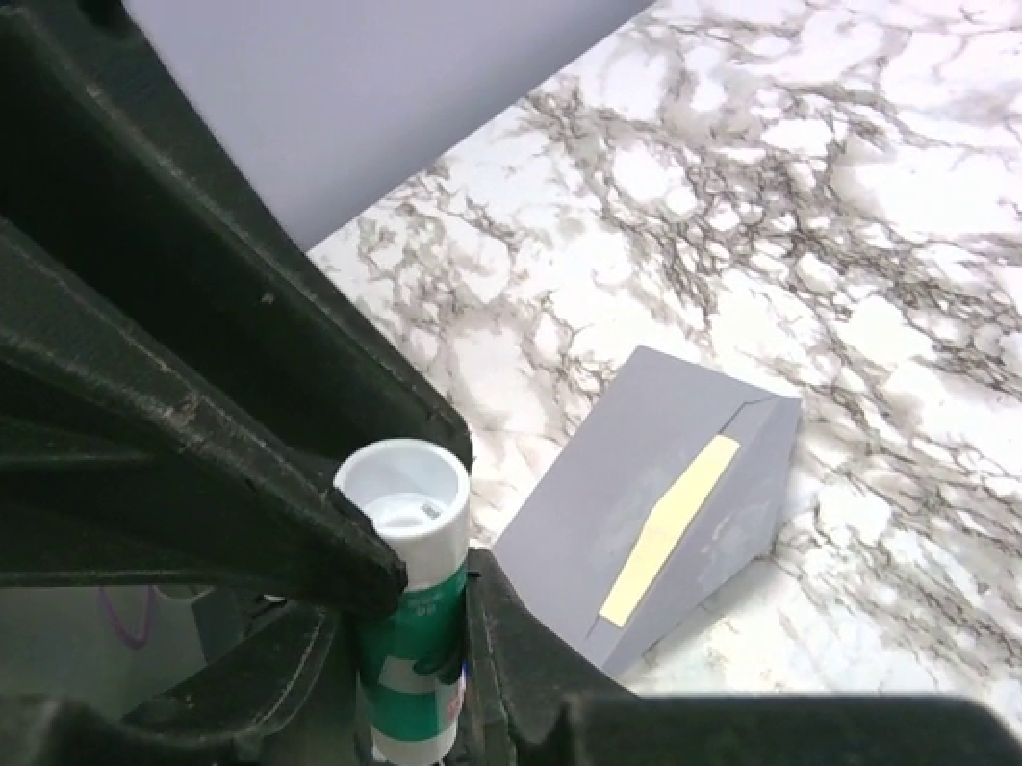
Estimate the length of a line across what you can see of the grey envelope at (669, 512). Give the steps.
True span ≈ 14.8 cm
Endpoints: (571, 442), (744, 567)
Span in the image = √((744 - 571)² + (567 - 442)²) = 213 px
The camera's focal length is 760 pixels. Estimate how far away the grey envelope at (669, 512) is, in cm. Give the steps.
Distance = focal length × true span / span in the image = 760 × 14.8 / 213 = 52.8 cm
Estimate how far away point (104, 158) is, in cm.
9.9
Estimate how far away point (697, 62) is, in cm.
69.4
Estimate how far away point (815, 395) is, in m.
0.49
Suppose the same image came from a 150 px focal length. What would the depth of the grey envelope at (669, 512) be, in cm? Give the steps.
Distance = focal length × true span / span in the image = 150 × 14.8 / 213 = 10.4 cm
